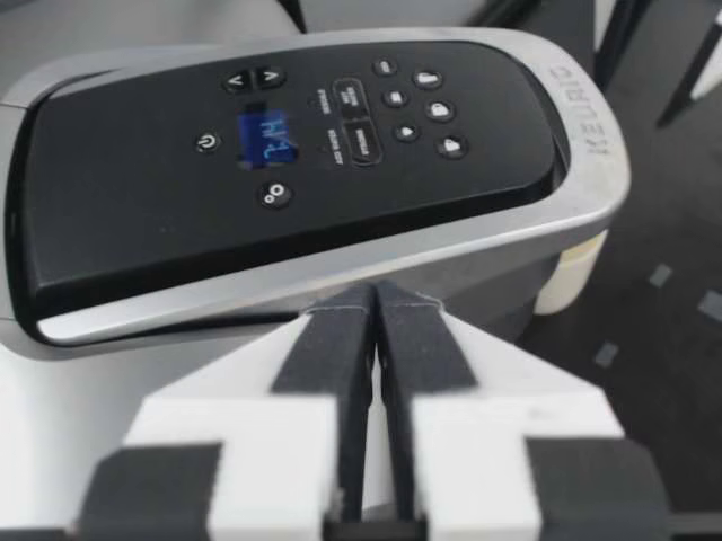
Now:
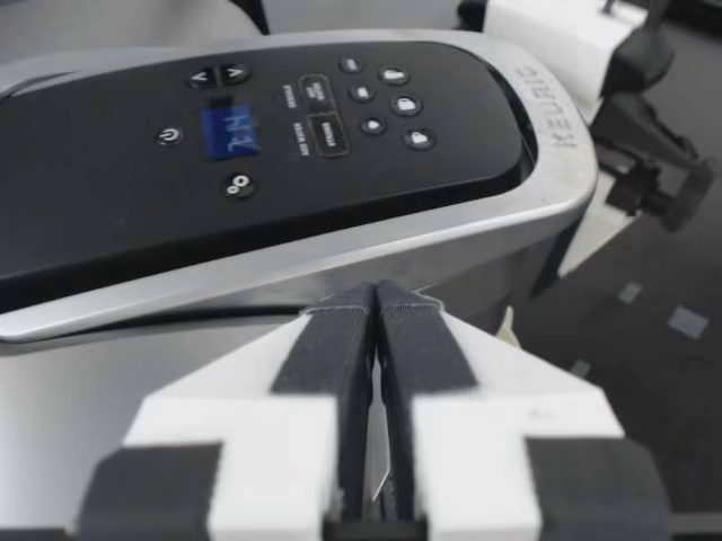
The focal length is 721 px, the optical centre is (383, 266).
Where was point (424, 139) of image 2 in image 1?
[457, 147]
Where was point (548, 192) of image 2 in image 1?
[580, 201]
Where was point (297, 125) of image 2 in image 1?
[331, 132]
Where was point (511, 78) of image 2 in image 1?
[545, 79]
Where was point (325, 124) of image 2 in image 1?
[359, 131]
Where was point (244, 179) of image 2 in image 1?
[280, 188]
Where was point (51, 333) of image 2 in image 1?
[96, 338]
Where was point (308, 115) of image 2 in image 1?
[342, 121]
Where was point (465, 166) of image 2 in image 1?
[497, 174]
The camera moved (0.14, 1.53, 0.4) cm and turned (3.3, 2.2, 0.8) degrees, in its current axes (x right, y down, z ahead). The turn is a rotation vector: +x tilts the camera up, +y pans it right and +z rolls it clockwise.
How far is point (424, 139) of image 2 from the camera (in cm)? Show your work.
In image 1: (457, 147)
Lens distortion: small
Corrected for the turn = (457, 147) rotated by (-3.3, -2.2, -0.8) degrees = (427, 189)
Parallax in y = 189 - 139 = 50 px
Pixels from centre = 189 - 266 = -77 px
Depth = (focal length * move down - pixels from centre * move ahead) / parallax = (721 * 1.53 - (-77) * 0.4) / 50 = (1103.13 - (-30.8)) / 50 = 1133.93 / 50 = 22.7 cm
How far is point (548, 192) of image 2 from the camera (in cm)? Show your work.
In image 1: (580, 201)
Lens distortion: small
Corrected for the turn = (580, 201) rotated by (-3.3, -2.2, -0.8) degrees = (549, 241)
Parallax in y = 241 - 192 = 49 px
Pixels from centre = 241 - 266 = -25 px
Depth = (focal length * move down - pixels from centre * move ahead) / parallax = (721 * 1.53 - (-25) * 0.4) / 49 = (1103.13 - (-10)) / 49 = 1113.13 / 49 = 22.7 cm
